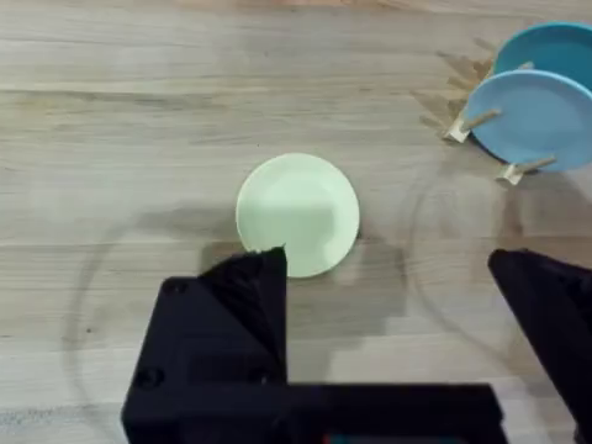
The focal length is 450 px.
what is distance of the spot at (200, 84) to the camera
I need it in mm. Digits only. Answer: 419
Please report the distance between the lens and the light blue plate at (539, 120). I need it in mm. Digits only. Answer: 386
Determine the distance from the spot at (415, 350) to the spot at (200, 84). I need it in mm. Digits only. Answer: 324
Ranking the spot at (53, 338) and the spot at (550, 180) by distance from the camera, which comes out farther? Answer: spot at (550, 180)
What's the z-distance of the cream-yellow plate at (297, 215) from the camera (mm)? Digits only. Answer: 422
How much distance separates the camera from the spot at (104, 70) (mm)? Digits only. Answer: 407
How far from the camera would you say the spot at (336, 284) is (mm)? Digits only. Answer: 425
camera to the spot at (415, 350) distance pls
I need it in mm. Digits only. Answer: 432
